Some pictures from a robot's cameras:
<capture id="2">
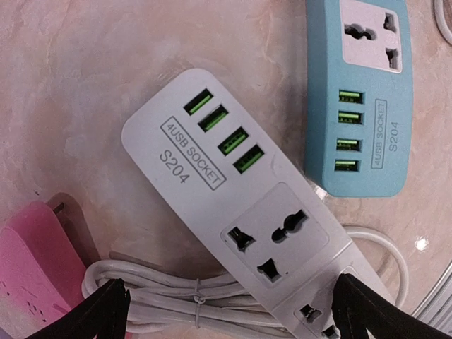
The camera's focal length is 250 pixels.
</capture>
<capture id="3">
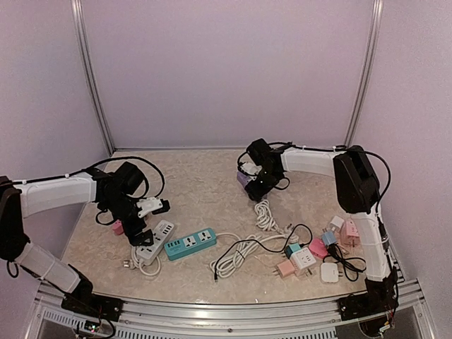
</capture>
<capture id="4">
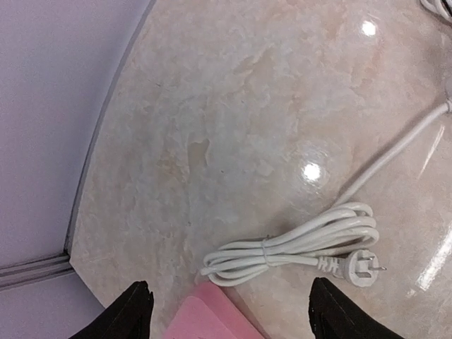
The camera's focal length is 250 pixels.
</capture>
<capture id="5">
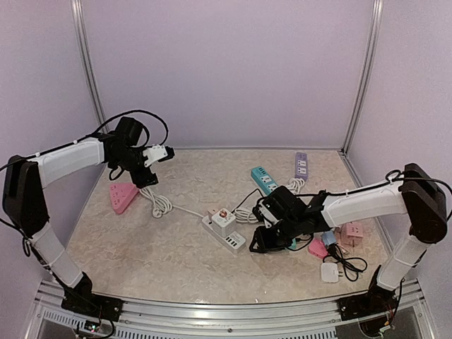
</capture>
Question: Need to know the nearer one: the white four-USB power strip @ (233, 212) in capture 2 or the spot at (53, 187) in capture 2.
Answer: That would be the white four-USB power strip @ (233, 212) in capture 2.

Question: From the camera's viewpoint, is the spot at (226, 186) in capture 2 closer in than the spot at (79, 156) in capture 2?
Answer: Yes

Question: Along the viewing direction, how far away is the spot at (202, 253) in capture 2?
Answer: Somewhere near 5.8 inches.

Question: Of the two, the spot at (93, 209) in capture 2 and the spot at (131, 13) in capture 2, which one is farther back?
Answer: The spot at (93, 209) in capture 2 is more distant.

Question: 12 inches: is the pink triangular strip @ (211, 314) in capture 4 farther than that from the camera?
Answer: No

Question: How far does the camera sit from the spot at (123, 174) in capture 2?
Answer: Depth: 5.5 inches.

